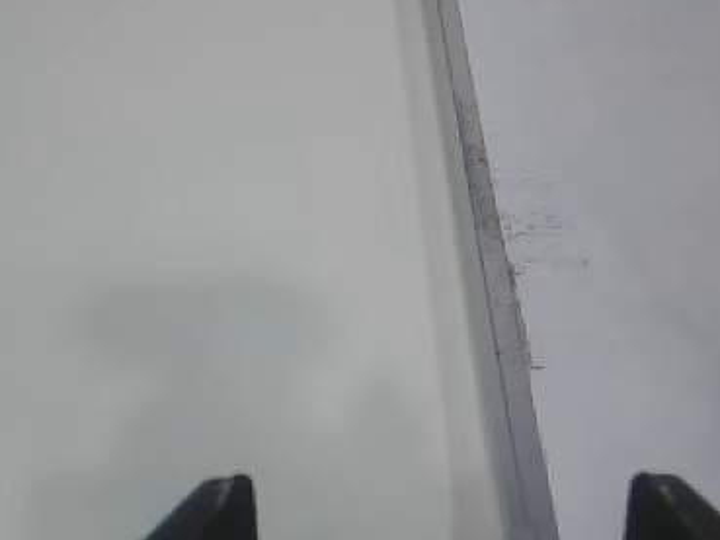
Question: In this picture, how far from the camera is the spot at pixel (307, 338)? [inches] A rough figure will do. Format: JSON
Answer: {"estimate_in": 15}

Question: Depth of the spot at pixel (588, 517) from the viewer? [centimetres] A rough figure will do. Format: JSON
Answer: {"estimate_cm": 32}

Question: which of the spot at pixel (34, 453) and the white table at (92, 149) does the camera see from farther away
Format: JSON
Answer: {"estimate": "white table at (92, 149)"}

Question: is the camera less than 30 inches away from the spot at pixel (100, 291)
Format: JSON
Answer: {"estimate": true}

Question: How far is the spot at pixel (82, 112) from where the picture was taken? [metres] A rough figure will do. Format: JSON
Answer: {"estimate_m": 0.49}

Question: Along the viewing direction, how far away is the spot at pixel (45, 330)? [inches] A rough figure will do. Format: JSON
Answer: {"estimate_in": 16}

